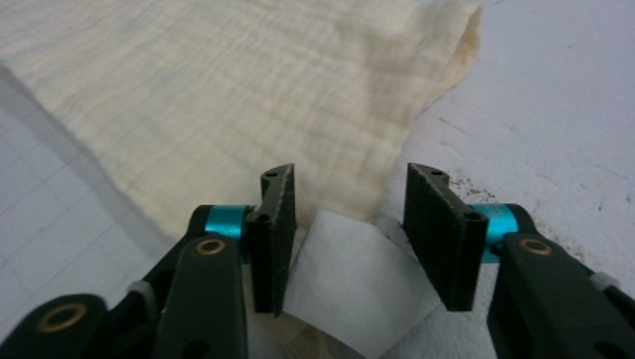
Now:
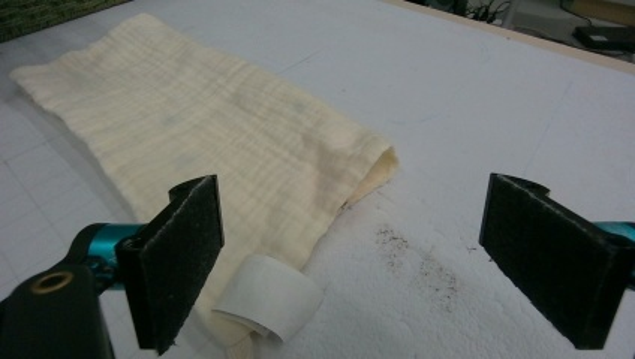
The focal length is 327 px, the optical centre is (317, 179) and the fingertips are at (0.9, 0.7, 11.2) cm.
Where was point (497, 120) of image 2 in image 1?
out of view
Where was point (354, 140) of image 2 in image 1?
[417, 20]
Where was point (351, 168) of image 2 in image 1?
[425, 53]
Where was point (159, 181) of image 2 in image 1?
[129, 111]
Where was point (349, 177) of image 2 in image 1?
[424, 66]
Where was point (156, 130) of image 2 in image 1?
[114, 41]
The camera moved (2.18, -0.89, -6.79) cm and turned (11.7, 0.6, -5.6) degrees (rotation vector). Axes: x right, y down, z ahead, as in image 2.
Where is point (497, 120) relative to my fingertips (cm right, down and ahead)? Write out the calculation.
Same point in image 1: out of view, so can't triangulate
Depth by eye ~ 24.6 cm
Right of the camera ~ 13.7 cm
Down from the camera ~ -4.5 cm
Offset = (right, down, depth) - fingertips = (13.7, -4.5, 24.6) - (0.9, 0.7, 11.2) = (12.8, -5.2, 13.4) cm
Between the fingers? no
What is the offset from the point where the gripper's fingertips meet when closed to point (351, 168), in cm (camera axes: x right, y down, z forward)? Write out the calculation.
Same point in image 1: (425, 53)
Lens distortion: small
Corrected for the turn = (425, 53) rotated by (-11.7, -0.6, 5.6) degrees = (424, 135)
Disparity in x = 424 - 351 = 73 px
Pixels from centre = 424 - 317 = 107 px
Depth = (focal length * move right - pixels from centre * move ahead) / disparity = (327 * 2.18 - 107 * (-6.79)) / 73 = (712.86 - (-726.53)) / 73 = 1439.39 / 73 = 19.7 cm
Right of the camera = (x - centre x) * depth / focal length = (351 - 317) * 19.7 / 327 = 2.0 cm
Down from the camera = (y - centre y) * depth / focal length = (168 - 179) * 19.7 / 327 = -0.7 cm
Offset = (right, down, depth) - fingertips = (2.0, -0.7, 19.7) - (0.9, 0.7, 11.2) = (1.1, -1.4, 8.5) cm
Between the fingers? no
